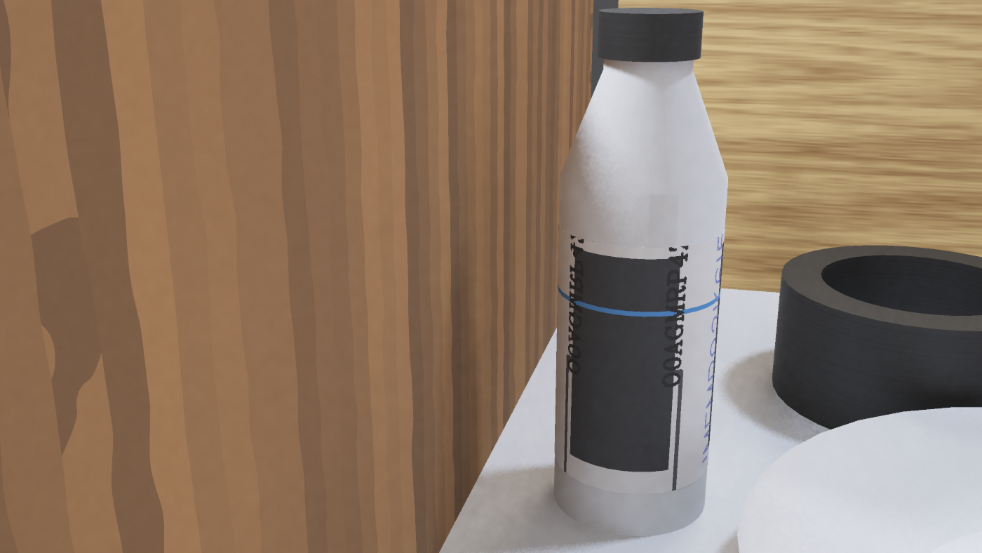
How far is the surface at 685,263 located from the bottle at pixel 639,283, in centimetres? about 1.4 cm
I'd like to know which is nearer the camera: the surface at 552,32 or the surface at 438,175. the surface at 438,175
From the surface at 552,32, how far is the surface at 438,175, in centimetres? about 16.8 cm
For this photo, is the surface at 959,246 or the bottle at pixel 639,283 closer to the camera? the bottle at pixel 639,283
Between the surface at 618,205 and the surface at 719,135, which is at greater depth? the surface at 719,135
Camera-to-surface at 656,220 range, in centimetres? about 28.4 cm
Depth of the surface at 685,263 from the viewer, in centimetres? about 29.0 cm
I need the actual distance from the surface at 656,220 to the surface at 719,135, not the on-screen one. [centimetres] about 53.6 cm
